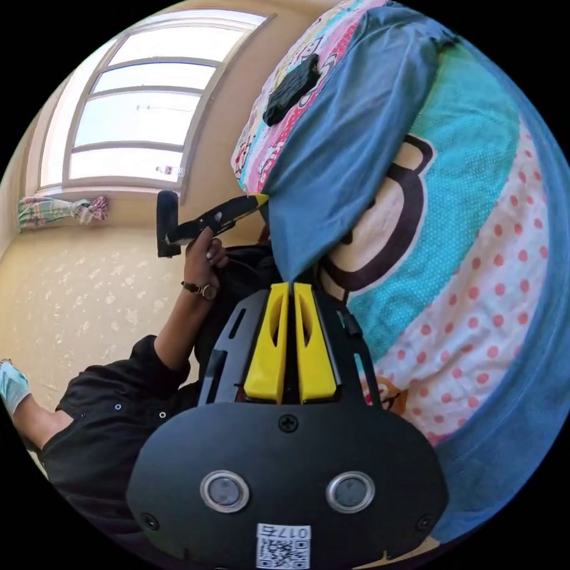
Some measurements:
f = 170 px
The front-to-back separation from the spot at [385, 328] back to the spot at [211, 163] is 37.9 inches.
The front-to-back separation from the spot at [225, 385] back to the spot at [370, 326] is 3.2 inches.
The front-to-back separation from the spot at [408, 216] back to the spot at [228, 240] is 59.1 inches.
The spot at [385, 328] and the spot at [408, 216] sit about 3.7 inches from each other.
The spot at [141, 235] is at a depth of 42.9 inches.
